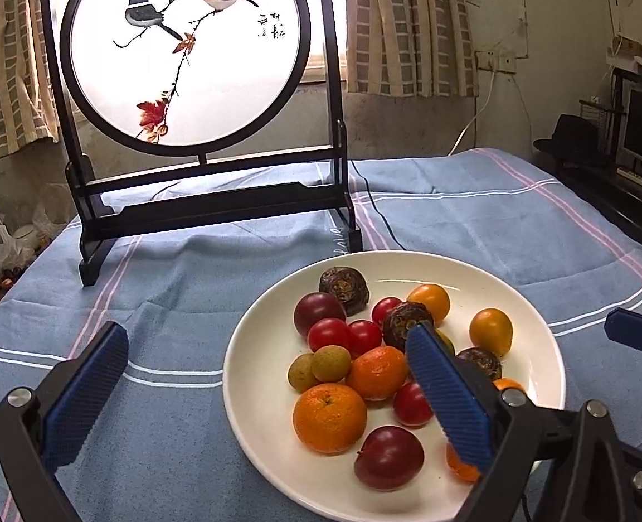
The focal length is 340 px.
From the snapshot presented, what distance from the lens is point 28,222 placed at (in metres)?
1.00

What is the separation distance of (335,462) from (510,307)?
19.7 cm

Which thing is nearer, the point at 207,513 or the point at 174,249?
the point at 207,513

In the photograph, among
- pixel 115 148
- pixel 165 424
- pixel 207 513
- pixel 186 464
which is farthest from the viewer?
pixel 115 148

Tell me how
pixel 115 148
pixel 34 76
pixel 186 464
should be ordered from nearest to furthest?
pixel 186 464 < pixel 34 76 < pixel 115 148

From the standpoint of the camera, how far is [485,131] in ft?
3.65

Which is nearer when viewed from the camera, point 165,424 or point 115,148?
point 165,424

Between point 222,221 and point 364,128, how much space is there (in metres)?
0.82

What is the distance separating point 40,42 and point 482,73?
1.57 m

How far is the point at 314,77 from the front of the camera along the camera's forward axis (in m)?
0.98

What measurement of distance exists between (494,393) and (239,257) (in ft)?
1.19

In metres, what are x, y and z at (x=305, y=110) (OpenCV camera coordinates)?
(-0.041, -0.484, 1.031)

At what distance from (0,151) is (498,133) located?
1.73 m

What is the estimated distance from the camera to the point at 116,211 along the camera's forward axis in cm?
51.9

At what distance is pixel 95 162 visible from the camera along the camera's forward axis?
1.00m

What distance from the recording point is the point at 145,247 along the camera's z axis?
41.8 cm

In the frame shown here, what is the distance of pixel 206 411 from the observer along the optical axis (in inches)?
9.00

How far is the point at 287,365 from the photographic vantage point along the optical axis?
260 millimetres

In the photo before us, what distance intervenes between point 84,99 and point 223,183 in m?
0.30

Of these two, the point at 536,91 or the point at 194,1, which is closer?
the point at 194,1

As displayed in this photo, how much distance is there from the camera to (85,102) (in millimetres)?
298

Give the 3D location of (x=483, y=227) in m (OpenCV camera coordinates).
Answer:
(0.231, -0.041, 0.444)

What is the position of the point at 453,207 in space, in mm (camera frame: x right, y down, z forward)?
(207, -77, 497)
